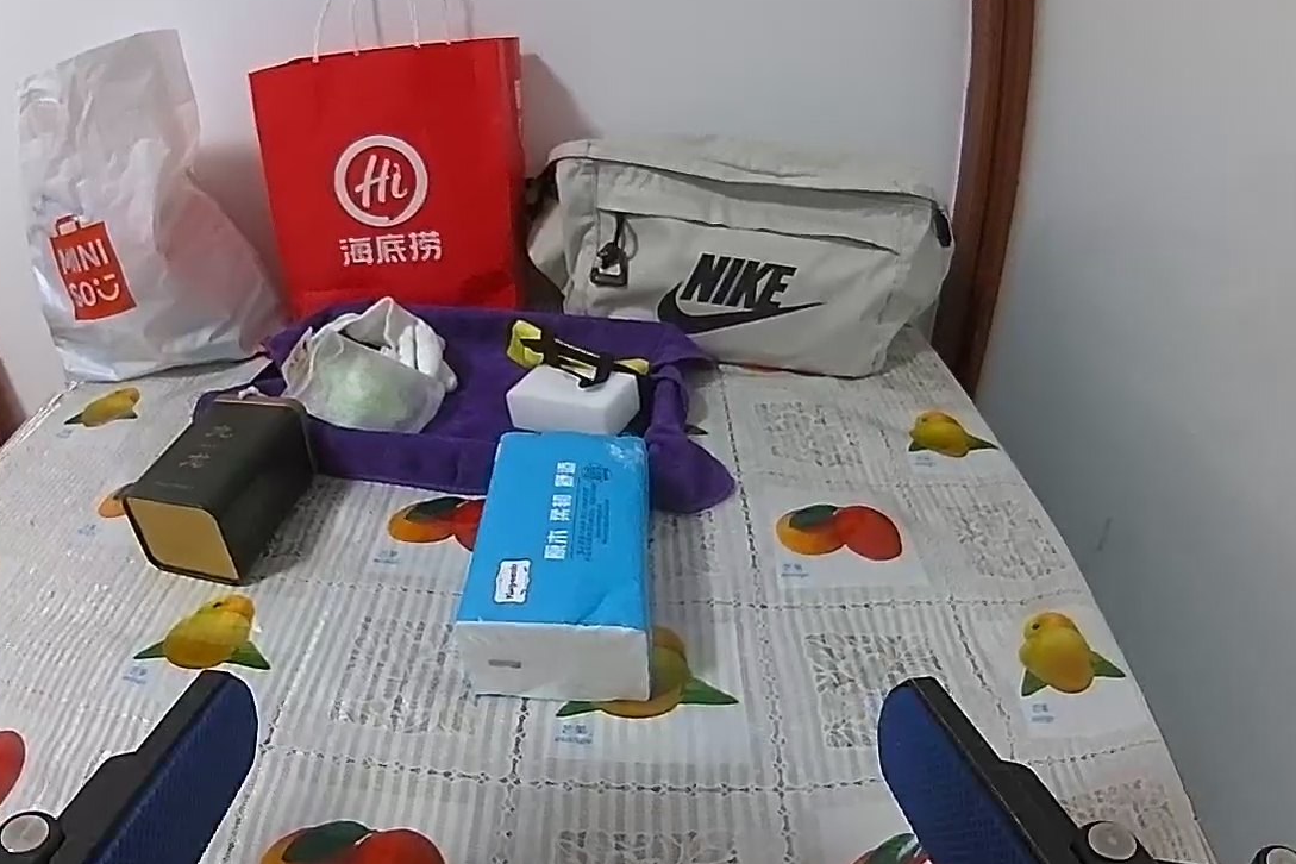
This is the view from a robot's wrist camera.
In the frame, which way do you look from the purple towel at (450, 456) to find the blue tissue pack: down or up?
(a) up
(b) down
b
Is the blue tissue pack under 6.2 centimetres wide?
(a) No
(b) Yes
a
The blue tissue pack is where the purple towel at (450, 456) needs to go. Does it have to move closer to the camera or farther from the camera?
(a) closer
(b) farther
a
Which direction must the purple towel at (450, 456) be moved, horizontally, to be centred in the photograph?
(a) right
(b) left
a
